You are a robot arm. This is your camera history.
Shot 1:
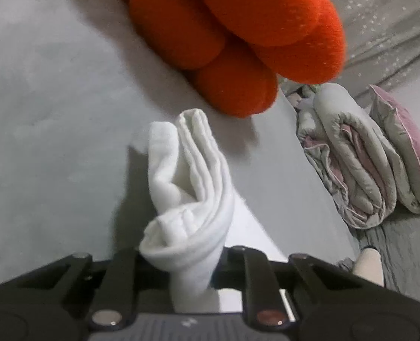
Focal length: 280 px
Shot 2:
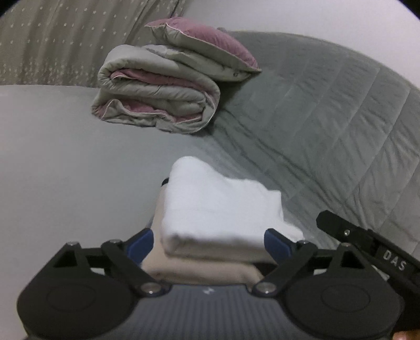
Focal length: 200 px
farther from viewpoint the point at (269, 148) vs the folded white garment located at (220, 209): the point at (269, 148)
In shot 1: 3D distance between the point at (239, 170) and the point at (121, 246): 229 mm
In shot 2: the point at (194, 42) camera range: 570 mm
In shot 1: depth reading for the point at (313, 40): 272 mm
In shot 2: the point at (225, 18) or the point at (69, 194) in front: the point at (69, 194)
